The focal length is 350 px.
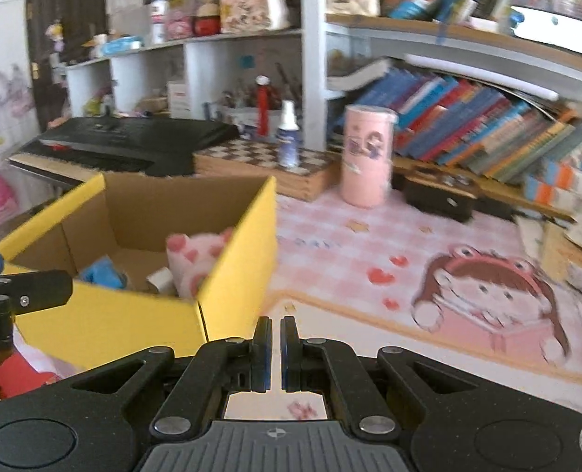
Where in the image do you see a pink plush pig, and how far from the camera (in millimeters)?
[193, 258], 325 millimeters

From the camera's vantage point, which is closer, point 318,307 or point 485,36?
point 318,307

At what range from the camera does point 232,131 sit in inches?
32.09

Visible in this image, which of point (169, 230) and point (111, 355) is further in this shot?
point (169, 230)

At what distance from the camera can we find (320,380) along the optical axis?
0.298 ft

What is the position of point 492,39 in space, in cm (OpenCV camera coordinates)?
(34.6, -33.2, 44.7)

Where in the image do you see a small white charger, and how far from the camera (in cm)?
[160,279], 35.6 cm

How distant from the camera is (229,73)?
990mm

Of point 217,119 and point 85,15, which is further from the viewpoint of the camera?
point 85,15

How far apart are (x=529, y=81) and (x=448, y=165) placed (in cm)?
27.8

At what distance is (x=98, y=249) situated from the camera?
1.339 feet

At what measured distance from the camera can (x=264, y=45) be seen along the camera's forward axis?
3.143 ft

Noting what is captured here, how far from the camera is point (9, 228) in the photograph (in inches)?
76.89

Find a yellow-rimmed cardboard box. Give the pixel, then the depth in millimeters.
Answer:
(236, 258), 261 millimeters

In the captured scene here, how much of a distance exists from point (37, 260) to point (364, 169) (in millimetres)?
476

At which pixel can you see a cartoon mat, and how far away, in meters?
(482, 299), 0.368 meters

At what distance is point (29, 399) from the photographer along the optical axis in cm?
5.1

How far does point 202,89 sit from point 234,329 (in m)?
0.844

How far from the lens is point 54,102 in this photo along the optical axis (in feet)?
5.724

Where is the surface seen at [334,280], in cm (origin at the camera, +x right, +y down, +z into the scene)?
(5.2, 5.2, 40.4)

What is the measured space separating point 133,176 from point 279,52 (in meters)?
0.743
